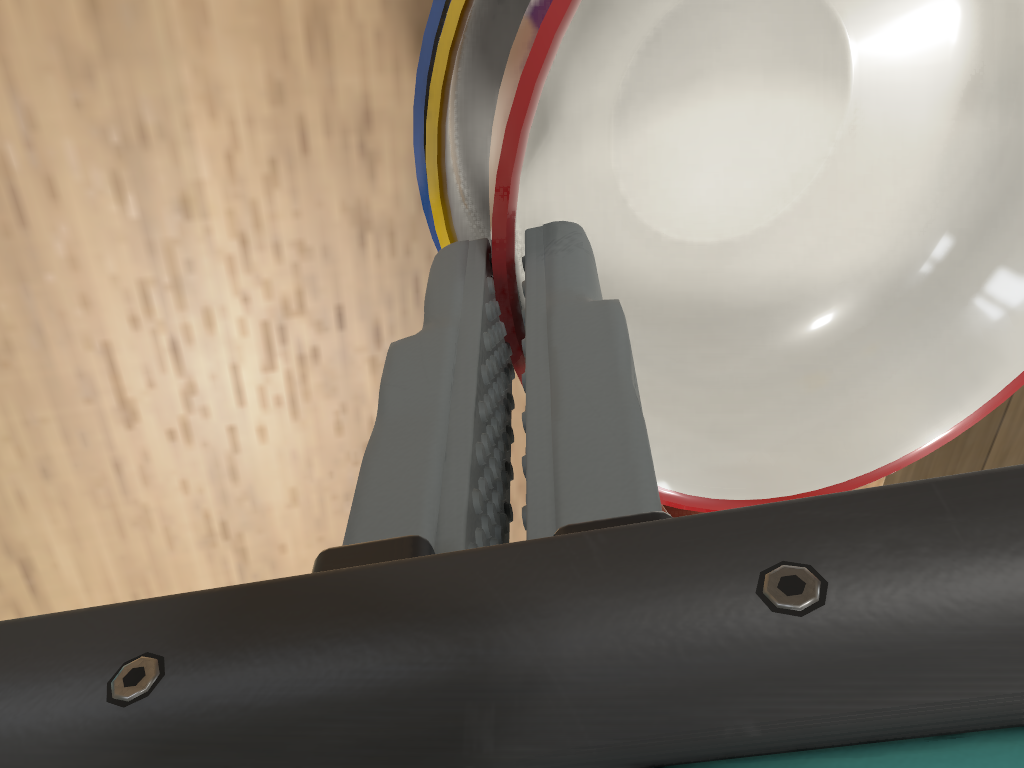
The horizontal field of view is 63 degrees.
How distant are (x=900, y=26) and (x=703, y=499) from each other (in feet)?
0.379

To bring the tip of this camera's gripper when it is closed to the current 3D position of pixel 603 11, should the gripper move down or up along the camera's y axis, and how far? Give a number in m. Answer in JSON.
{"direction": "up", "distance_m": 0.054}

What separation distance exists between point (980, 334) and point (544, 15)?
0.458 feet

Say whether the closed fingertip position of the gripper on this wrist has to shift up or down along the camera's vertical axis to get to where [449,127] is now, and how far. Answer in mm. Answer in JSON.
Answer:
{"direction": "up", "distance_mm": 39}

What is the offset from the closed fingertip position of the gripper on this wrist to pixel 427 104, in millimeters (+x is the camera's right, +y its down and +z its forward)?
(-19, -39, 20)

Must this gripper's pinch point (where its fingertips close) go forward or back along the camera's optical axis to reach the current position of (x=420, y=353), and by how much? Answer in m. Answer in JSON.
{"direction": "back", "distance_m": 0.033}

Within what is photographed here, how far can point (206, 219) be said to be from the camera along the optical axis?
23.0 cm

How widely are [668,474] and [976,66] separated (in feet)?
0.386

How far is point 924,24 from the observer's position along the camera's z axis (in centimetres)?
18.7

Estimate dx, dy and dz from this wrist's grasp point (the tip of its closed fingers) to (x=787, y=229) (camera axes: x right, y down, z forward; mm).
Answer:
(69, -21, 61)

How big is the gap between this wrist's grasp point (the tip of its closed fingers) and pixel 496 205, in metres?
0.024

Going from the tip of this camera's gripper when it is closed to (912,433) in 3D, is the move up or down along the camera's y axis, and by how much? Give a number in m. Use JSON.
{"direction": "down", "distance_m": 0.030}

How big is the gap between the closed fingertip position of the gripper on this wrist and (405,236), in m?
0.107

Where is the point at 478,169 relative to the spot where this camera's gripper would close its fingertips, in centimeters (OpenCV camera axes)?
(-1.0, -3.6, 6.0)

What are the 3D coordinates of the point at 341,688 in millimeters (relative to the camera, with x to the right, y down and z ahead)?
(-12, 22, 60)

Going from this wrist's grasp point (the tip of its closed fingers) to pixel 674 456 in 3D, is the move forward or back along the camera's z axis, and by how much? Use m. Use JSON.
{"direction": "forward", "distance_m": 0.034}

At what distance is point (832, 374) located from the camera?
210 mm

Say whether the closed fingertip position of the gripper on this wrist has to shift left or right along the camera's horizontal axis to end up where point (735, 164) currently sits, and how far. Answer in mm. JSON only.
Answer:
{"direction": "right", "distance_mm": 53}

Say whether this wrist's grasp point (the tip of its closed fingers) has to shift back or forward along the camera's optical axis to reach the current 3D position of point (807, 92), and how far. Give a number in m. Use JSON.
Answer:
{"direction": "forward", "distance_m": 0.045}

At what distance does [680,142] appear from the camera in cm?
19.3
